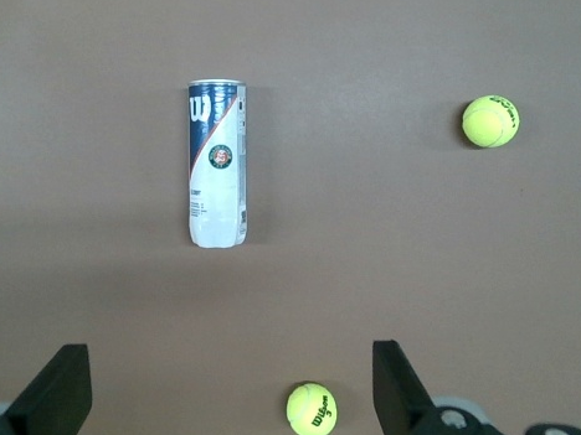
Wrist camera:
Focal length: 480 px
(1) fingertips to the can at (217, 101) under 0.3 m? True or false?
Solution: false
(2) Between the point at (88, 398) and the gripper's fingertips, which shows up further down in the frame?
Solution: the point at (88, 398)
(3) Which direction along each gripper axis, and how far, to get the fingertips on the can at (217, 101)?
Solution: left by 0.040 m, then up by 0.099 m, then forward by 0.427 m
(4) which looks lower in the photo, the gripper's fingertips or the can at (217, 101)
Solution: the gripper's fingertips
